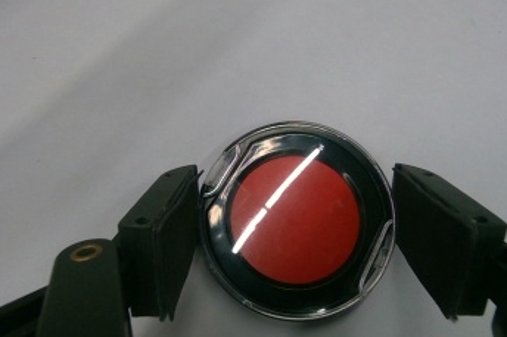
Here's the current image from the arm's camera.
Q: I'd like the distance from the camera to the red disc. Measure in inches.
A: roughly 3.4 inches
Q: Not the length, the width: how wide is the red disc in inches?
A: roughly 1.3 inches
